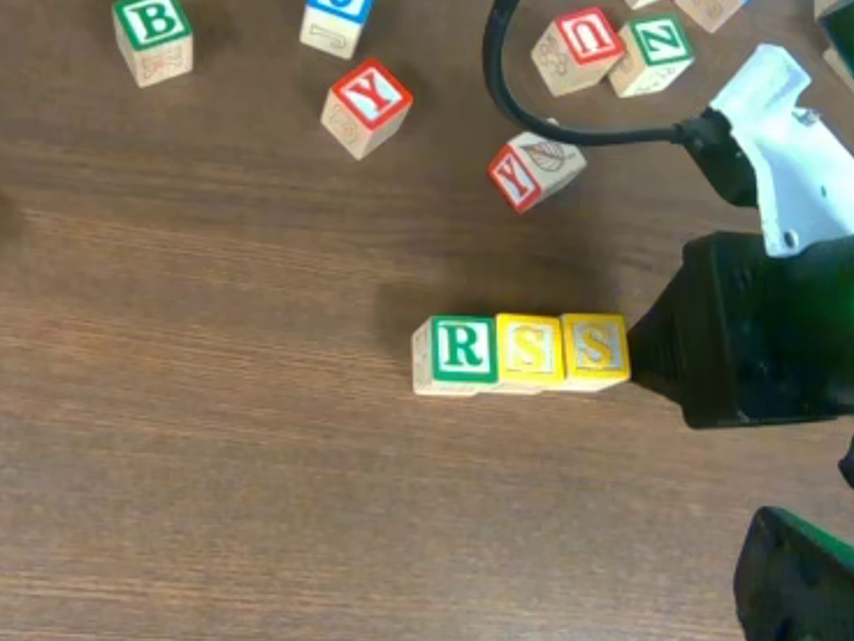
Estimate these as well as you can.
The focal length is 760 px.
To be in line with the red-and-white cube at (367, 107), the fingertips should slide twenty-three millimetres right.
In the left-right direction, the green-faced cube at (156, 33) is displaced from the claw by seventy-seven millimetres left.
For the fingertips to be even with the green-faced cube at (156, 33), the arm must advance three hundred six millimetres.
